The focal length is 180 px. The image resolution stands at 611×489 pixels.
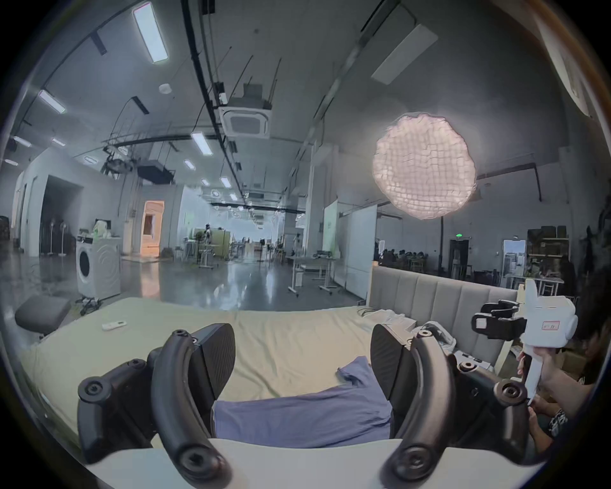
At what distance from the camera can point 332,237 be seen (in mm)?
4501

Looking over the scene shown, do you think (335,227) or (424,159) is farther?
(335,227)

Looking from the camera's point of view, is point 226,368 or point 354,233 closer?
point 226,368

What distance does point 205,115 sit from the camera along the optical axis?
3.354 m

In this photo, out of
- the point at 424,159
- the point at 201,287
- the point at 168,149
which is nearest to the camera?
the point at 424,159

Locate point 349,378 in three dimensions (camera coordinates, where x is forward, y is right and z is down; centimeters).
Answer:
(53.9, 16.3, 49.1)

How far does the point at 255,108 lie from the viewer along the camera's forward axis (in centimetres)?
254.8

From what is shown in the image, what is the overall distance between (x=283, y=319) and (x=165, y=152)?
7.558m

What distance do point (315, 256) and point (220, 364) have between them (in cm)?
379.2

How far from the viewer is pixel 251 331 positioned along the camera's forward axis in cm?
86.7

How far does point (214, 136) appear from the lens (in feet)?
12.782

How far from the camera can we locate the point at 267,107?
2689 mm

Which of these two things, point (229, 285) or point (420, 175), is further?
point (229, 285)

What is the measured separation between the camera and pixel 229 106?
241.3cm

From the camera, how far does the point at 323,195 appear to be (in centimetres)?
632.0

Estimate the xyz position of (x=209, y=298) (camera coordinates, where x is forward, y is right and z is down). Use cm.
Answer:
(266.4, -160.5, 88.1)

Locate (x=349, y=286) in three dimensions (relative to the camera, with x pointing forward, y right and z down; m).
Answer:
(3.902, 0.973, 0.925)

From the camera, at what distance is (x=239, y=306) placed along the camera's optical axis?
250.3cm

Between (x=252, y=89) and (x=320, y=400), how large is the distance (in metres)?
5.939

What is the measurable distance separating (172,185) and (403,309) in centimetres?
782.7

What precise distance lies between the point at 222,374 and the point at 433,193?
1499 mm

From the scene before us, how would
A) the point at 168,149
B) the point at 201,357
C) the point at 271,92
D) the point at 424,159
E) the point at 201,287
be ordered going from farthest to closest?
the point at 168,149 → the point at 271,92 → the point at 201,287 → the point at 424,159 → the point at 201,357

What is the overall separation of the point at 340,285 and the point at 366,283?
1397mm
